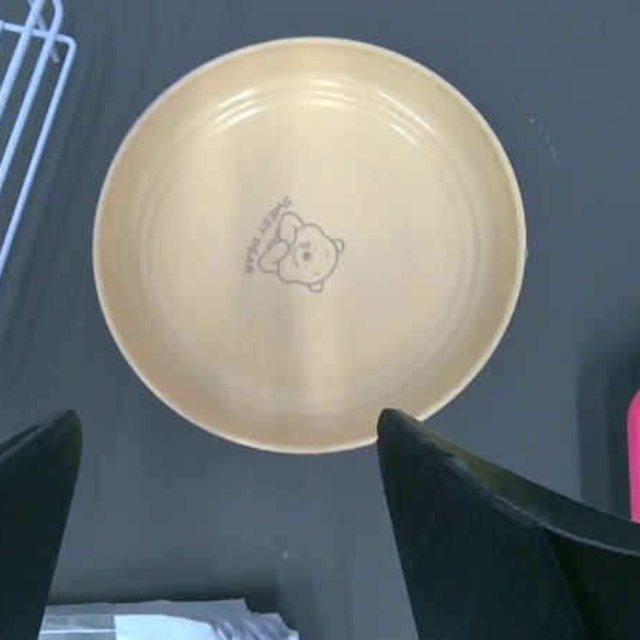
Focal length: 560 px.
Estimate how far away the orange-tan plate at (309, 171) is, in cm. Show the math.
Real span ≈ 19.8 cm
Edge pixels: (93, 245), (525, 245)
Span in pixels = 525 - 93 = 432 px
Distance from the camera = focal length * real span / span in pixels = 560 * 19.8 / 432 = 25.7 cm
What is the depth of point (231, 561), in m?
0.282
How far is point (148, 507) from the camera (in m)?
0.287
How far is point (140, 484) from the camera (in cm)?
28.8
